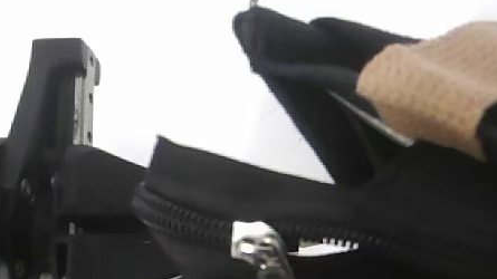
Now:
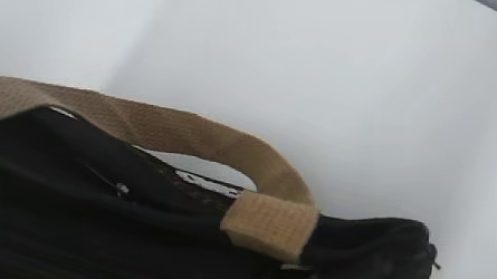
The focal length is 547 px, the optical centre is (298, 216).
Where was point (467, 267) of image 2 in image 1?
out of view
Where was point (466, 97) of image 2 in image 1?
out of view
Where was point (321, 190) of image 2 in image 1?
out of view
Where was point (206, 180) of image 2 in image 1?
out of view
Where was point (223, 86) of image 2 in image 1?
out of view
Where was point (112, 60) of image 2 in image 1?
out of view
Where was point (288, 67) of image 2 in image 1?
out of view
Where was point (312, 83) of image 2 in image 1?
out of view
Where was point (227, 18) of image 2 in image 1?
out of view
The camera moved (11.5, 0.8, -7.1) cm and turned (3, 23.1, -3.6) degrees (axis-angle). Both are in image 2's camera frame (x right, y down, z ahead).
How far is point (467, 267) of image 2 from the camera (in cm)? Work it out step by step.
Same point in image 1: out of view, so can't triangulate
Depth ≈ 33.2 cm
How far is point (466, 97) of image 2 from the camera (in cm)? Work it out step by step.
Same point in image 1: out of view, so can't triangulate
Depth ≈ 34.9 cm
